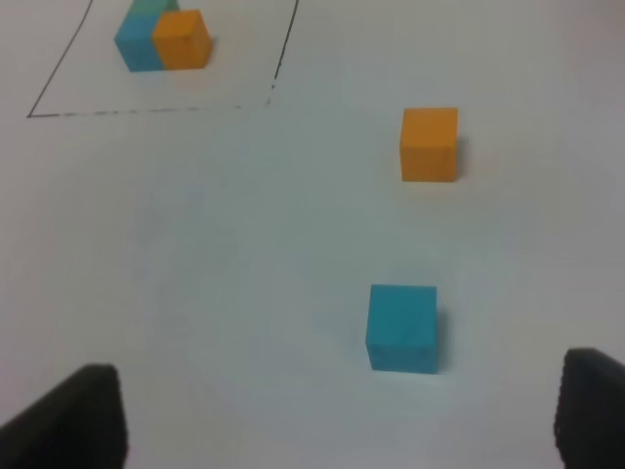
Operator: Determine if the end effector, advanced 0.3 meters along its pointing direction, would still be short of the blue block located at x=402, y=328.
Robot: no
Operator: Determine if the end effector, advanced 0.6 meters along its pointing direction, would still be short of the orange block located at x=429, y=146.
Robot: no
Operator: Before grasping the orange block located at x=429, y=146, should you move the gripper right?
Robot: yes
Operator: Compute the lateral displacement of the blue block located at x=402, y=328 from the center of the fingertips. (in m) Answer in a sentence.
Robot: The arm's lateral step to align the jaws with the blue block located at x=402, y=328 is 0.051 meters right.
